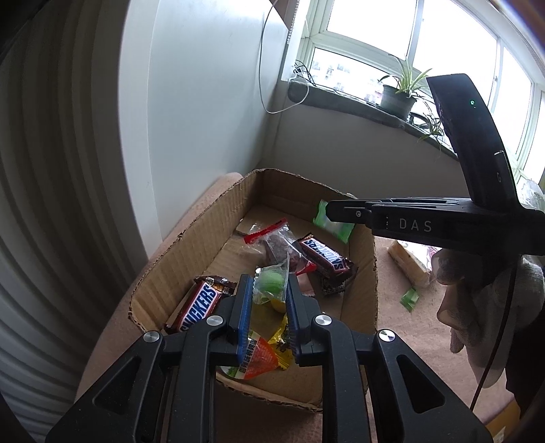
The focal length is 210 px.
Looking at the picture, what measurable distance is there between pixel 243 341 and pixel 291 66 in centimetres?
95.9

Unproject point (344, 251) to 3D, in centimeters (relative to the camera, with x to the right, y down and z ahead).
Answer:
(10.6, 3.6, 27.6)

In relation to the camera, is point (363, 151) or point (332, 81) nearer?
point (363, 151)

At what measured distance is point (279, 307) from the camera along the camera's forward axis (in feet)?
0.583

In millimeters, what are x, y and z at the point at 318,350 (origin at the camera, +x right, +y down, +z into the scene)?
(19, 47, 67)

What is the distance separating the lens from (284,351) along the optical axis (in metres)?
0.153

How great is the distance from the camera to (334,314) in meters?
0.200

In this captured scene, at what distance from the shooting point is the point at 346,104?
59.7cm

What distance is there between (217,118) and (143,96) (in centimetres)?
19.3

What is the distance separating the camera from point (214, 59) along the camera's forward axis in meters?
0.210

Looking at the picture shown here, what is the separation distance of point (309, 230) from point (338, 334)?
234 mm

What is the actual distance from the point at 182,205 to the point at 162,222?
53 millimetres

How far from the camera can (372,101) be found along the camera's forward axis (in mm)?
1145

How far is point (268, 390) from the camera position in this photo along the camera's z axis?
0.432 feet

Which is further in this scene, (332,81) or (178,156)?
(332,81)

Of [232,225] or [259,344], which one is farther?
[232,225]

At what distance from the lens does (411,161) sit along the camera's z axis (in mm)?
642

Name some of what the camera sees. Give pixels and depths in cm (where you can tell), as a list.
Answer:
- potted plant (399, 95): 55.6 cm
- green candy (271, 283): 11.2 cm
- small green packet (410, 299): 22.8 cm
- red-topped clear bag (273, 239)
- open cardboard box (191, 239): 18.0 cm
- thin green packet (332, 223)
